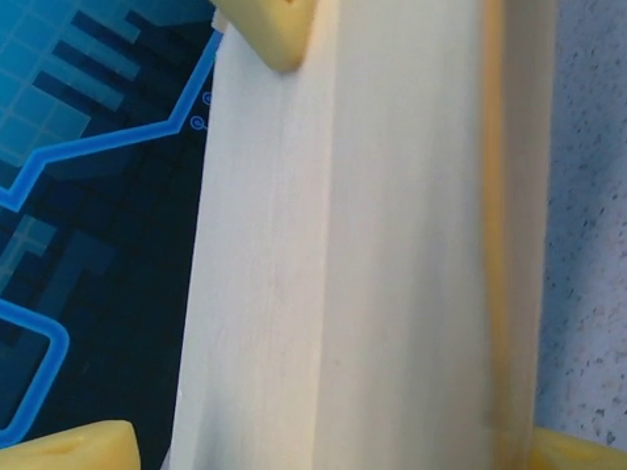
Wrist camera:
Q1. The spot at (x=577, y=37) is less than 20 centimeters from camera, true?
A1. no

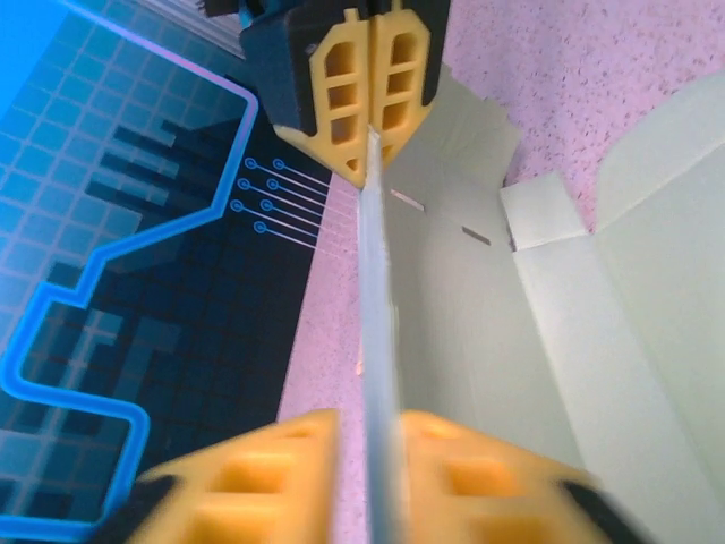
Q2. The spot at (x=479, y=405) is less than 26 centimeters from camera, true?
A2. yes

